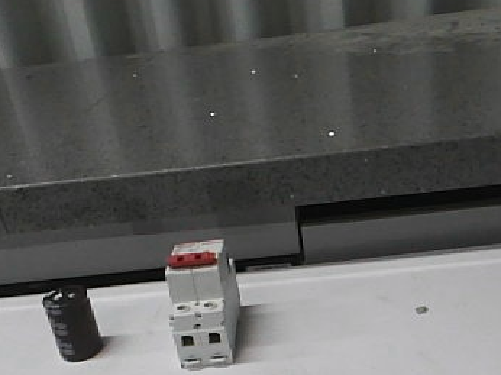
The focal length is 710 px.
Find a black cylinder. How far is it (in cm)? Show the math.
Pixel: (68, 307)
Edge pixels: (62, 289), (85, 357)
Span in pixels = sqrt((85 - 62)^2 + (357 - 289)^2) = 72 px
Real span: about 5.0 cm
Depth = focal length * real span / span in pixels = 710 * 5.0 / 72 = 49.3 cm
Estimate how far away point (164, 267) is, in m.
0.588
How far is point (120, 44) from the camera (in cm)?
112.8
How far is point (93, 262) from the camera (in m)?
0.588
